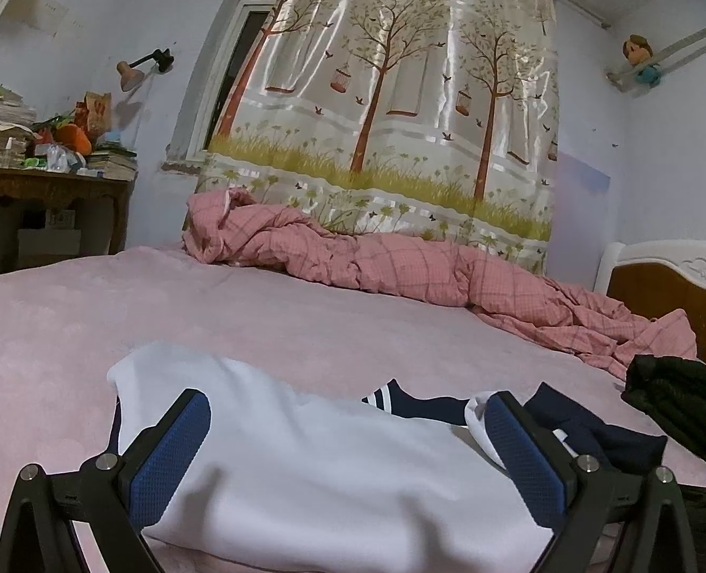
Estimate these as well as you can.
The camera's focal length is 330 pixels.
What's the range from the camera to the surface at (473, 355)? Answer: Approximately 59.0 cm
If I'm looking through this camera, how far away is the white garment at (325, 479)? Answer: Approximately 17.0 cm
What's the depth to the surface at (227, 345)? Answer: Approximately 39.8 cm
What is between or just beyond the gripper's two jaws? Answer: A white garment with dark navy parts
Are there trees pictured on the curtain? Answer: Yes, the curtain has a pattern of trees on it.
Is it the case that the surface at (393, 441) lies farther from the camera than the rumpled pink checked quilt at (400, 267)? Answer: No
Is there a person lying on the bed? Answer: No, nobody is there
